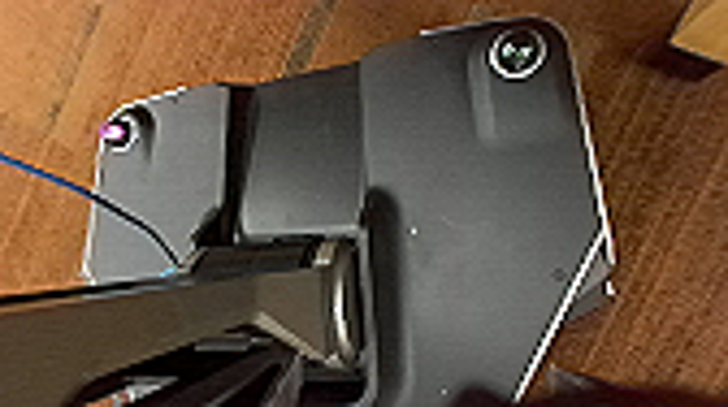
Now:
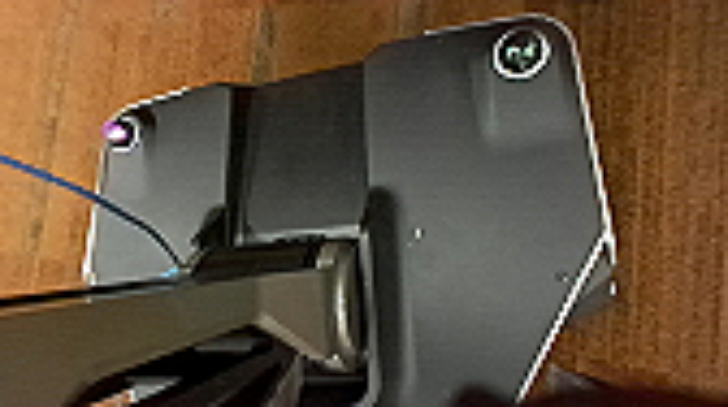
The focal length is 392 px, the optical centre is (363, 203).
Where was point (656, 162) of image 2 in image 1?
[658, 260]
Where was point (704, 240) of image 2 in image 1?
[671, 349]
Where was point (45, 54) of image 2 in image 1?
out of view
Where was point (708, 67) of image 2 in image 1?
out of view
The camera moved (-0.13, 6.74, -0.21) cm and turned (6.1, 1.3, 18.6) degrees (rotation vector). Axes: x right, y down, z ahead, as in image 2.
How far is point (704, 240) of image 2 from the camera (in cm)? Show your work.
Match in image 1: (671, 349)
Lens distortion: small
With the camera's turn undone = (671, 349) rotated by (-6.1, -1.3, -18.6) degrees = (704, 286)
Disparity in y = 286 − 240 = 46 px
Pixels from centre = 286 − 203 = 83 px
Depth = (focal length × move down − pixels from centre × move ahead) / disparity = (392 × 6.74 − 83 × (-0.21)) / 46 = (2642.08 − (-17.43)) / 46 = 2659.51 / 46 = 57.8 cm
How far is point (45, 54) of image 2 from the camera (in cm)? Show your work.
Match in image 1: out of view, so can't triangulate
Depth by eye ≈ 105.5 cm
